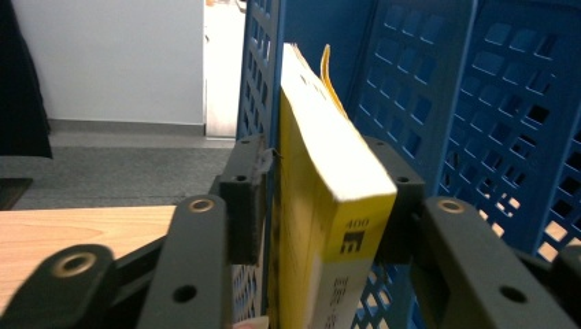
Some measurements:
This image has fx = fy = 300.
### From the point at 106,150, how far is the point at 448,191?
A: 3 feet
B: 1 foot
C: 5 feet
C

### From the camera's point of view, is the point at 270,58 more than 0.1 feet away?
A: No
B: Yes
B

### From the camera, how far is the point at 77,44?
A: 3 feet
B: 4 feet
B

### Of the two, the point at 208,184 and the point at 448,191, which is closest to the camera?
A: the point at 208,184
B: the point at 448,191
B

### Any idea how far the point at 270,58 is from the point at 107,137?
A: 12 feet
B: 6 feet
B

### What's the depth of the point at 107,137 in this frame?
A: 10 feet
B: 7 feet
C: 5 feet
C

### If I drew a straight line from the point at 208,184 to the point at 77,44, how long would it be?
A: 7 feet
B: 4 feet
C: 2 feet
D: 3 feet
D

